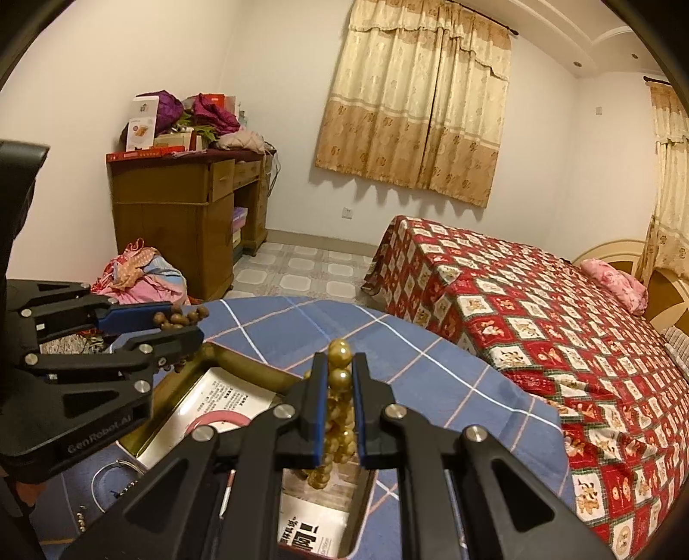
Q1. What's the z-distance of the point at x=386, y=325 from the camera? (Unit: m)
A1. 0.401m

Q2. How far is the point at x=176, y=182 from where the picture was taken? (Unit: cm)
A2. 88.8cm

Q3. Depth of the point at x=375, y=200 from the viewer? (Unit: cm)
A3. 211.4cm

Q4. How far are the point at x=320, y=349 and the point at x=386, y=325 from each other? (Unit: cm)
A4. 11.9cm

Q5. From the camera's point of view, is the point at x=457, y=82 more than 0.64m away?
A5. yes

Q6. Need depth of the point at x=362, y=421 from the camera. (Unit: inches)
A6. 2.9in

